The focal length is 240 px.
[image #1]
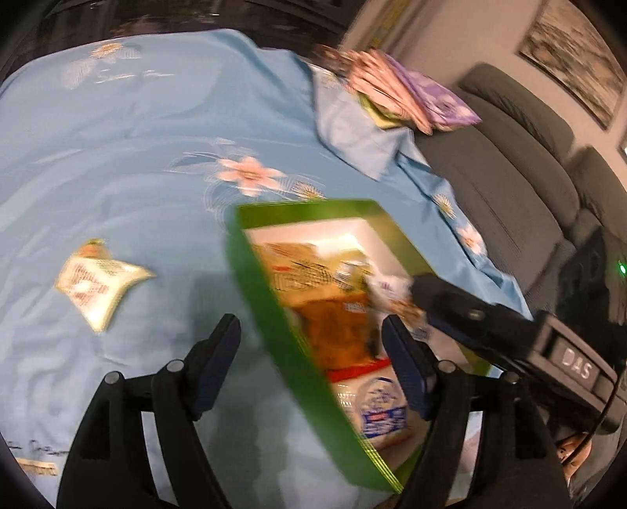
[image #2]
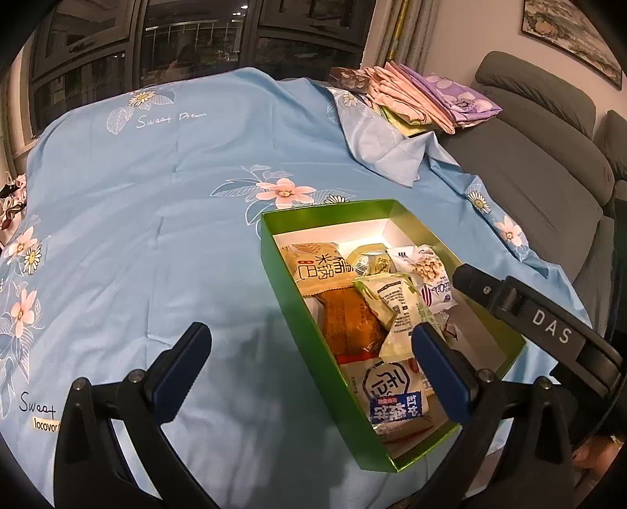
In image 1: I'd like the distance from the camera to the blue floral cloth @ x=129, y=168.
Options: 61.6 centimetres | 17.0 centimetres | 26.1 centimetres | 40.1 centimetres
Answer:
26.1 centimetres
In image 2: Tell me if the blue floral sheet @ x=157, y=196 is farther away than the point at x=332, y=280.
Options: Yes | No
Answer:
Yes
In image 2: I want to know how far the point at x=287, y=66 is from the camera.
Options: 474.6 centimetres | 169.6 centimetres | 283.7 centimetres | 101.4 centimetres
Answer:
101.4 centimetres
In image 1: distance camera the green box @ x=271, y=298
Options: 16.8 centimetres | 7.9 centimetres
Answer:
16.8 centimetres
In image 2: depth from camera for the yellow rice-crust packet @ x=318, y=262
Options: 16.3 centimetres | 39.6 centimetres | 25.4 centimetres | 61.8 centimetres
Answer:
25.4 centimetres
